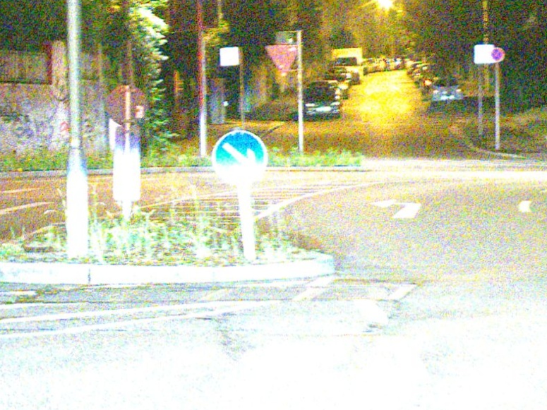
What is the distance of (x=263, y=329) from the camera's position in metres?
14.9

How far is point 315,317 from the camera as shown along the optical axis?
613 inches

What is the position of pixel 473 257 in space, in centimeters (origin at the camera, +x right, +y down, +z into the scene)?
(175, 45, 2107)

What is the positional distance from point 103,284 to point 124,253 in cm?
109

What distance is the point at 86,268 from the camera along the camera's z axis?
1845 cm

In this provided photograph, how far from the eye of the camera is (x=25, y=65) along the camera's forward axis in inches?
2011

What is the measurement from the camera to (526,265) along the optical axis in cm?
2028

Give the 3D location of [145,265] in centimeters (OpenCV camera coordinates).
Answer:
(-98, 46, 1849)

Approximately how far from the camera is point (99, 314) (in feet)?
52.5

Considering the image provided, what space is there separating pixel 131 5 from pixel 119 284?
138 ft

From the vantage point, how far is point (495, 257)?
21254 millimetres

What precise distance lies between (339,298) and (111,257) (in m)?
2.63

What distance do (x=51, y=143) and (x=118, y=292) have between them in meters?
33.6

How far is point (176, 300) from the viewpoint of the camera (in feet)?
56.7

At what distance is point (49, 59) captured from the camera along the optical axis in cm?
5171

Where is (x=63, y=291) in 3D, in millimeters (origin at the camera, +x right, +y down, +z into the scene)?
(-1555, 638, 18017)

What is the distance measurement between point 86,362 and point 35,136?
3812 centimetres
